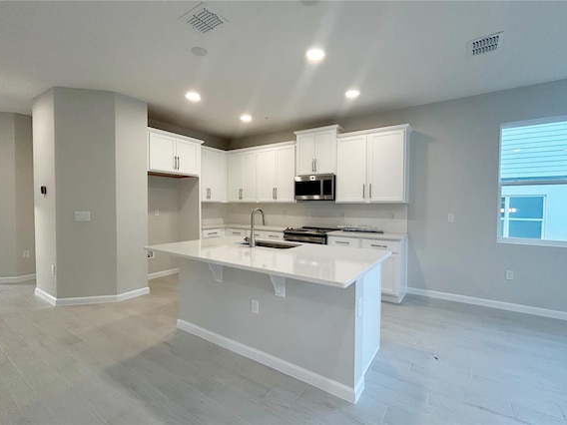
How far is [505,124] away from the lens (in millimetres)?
3332

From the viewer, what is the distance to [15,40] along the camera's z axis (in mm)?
2551

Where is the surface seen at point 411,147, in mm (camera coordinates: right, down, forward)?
(1959, -993, 3966)

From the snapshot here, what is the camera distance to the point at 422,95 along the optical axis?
3.53 meters

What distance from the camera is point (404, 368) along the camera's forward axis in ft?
7.12

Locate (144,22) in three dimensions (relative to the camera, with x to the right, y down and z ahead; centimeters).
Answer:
(-113, -155, 225)

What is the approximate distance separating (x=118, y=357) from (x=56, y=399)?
20.1 inches

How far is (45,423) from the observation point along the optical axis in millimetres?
1731

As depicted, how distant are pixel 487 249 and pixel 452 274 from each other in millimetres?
558

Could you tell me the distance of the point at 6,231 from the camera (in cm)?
473

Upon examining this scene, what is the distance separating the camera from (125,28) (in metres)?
2.33

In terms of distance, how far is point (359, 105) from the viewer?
12.9ft

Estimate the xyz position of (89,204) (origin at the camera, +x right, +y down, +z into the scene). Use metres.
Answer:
(-2.59, -0.11, 3.74)

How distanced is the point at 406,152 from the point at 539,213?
181 centimetres

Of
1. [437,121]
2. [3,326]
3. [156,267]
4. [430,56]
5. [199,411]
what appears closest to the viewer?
[199,411]

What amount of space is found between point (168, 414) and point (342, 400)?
45.4 inches

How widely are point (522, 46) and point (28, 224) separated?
289 inches

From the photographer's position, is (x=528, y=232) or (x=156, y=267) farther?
(x=156, y=267)

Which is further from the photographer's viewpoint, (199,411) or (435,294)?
(435,294)

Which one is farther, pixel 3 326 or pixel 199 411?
pixel 3 326

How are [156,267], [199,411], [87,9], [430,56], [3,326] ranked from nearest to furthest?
[199,411] < [87,9] < [430,56] < [3,326] < [156,267]

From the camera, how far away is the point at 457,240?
12.0 feet

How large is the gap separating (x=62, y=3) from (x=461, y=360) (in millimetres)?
4274
